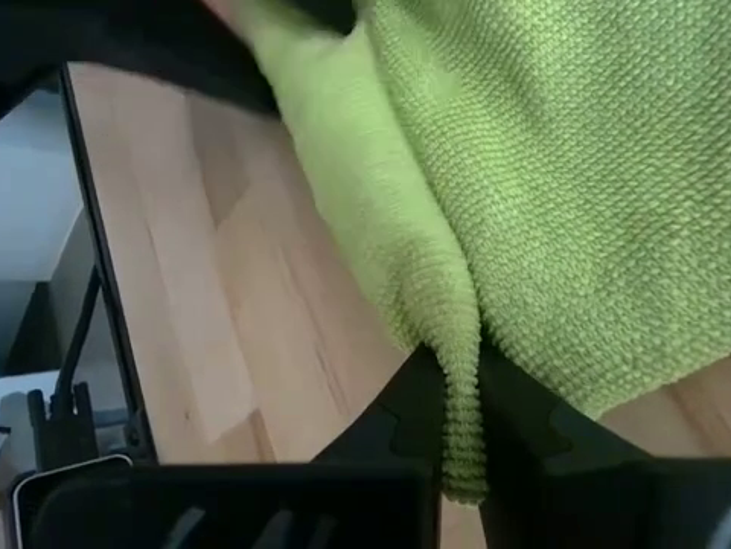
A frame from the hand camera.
[INFO] distance camera to point 675,424: 7.3 cm
[INFO] point 692,511 z-depth: 3.4 cm
[INFO] nearer the camera, point 632,328 or point 250,99: point 632,328
[INFO] measured distance point 544,522 to point 118,322: 20.2 cm
[INFO] depth reading for point 393,470: 3.5 cm
[INFO] distance point 250,99 to point 632,328: 11.7 cm
[INFO] depth of point 118,322: 21.4 cm
